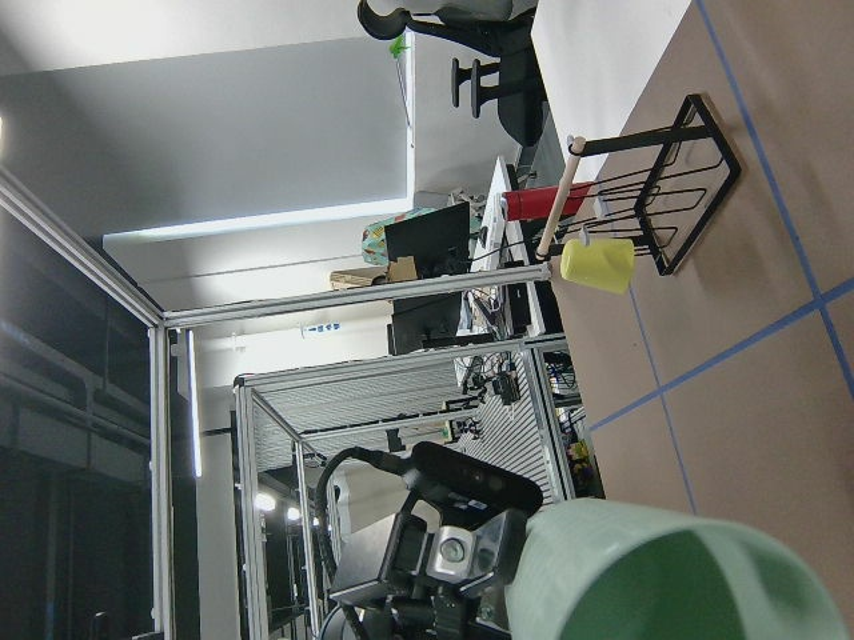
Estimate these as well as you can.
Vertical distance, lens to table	42.7 cm.
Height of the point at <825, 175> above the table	0.0 cm.
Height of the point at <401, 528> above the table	43.1 cm.
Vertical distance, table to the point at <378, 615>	44.9 cm.
